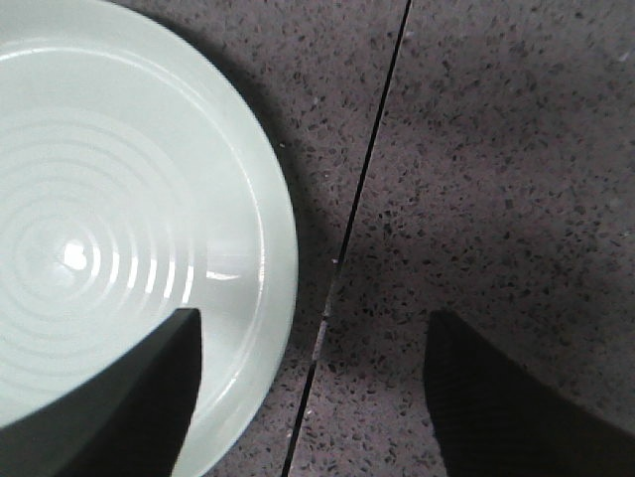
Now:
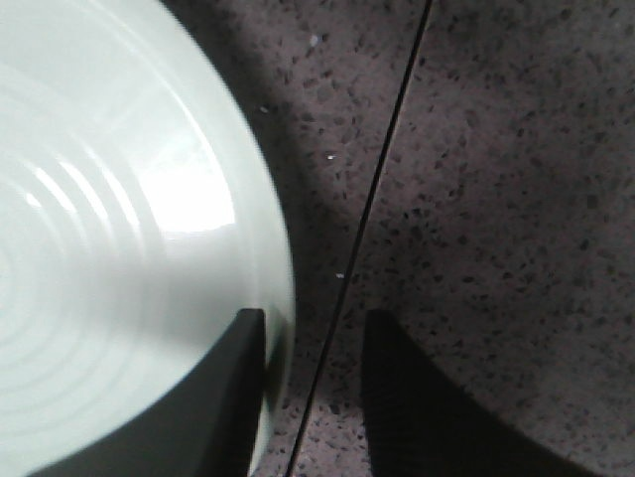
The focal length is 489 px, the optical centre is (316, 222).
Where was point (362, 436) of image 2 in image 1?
[353, 391]
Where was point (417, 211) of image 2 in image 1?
[388, 212]
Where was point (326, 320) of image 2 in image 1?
[325, 295]
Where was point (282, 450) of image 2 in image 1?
[291, 404]
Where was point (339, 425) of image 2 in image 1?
[336, 382]
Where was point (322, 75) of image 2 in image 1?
[321, 122]
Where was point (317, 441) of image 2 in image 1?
[318, 396]
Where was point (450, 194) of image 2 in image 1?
[410, 200]
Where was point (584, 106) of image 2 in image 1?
[495, 140]
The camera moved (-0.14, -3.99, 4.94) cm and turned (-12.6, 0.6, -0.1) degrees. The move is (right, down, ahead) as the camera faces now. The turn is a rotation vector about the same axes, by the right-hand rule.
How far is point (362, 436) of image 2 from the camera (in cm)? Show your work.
Match in image 1: (353, 391)
Lens distortion: small
Corrected for the turn = (353, 391) rotated by (12.6, -0.6, 0.1) degrees = (346, 277)
Disparity in y = 277 - 436 = -159 px
Pixels from centre = 277 - 222 = 55 px
Depth = (focal length · move down - pixels from centre · move ahead) / disparity = (489 · (-3.99) - 55 · 4.94) / (-159) = (-1951.11 - 271.7) / (-159) = -2222.81 / (-159) = 14.0 cm
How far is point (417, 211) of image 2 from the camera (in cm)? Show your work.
Match in image 1: (388, 212)
Lens distortion: small
Corrected for the turn = (388, 212) rotated by (12.6, -0.6, 0.1) degrees = (385, 102)
Disparity in y = 102 - 211 = -109 px
Pixels from centre = 102 - 222 = -120 px
Depth = (focal length · move down - pixels from centre · move ahead) / disparity = (489 · (-3.99) - (-120) · 4.94) / (-109) = (-1951.11 - (-592.8)) / (-109) = -1358.31 / (-109) = 12.5 cm
